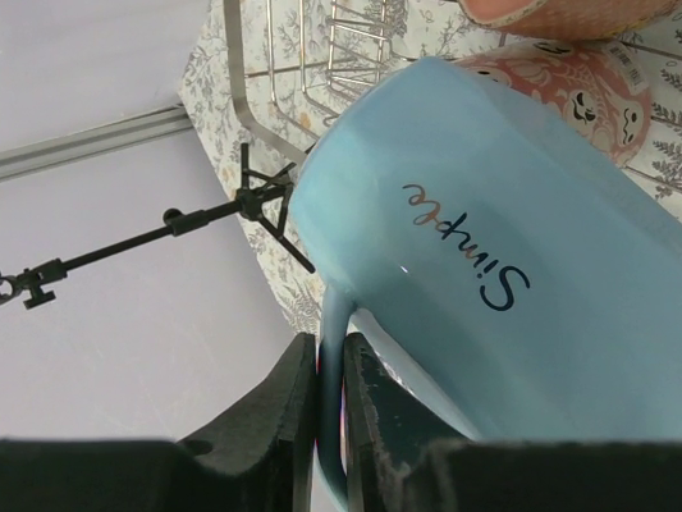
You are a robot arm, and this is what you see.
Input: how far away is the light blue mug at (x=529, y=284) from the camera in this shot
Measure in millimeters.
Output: Approx. 124 millimeters.
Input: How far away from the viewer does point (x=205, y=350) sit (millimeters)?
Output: Approx. 811 millimeters.
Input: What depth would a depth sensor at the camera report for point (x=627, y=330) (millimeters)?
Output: Approx. 119 millimeters.
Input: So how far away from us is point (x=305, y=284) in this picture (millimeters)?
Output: Approx. 730 millimeters.
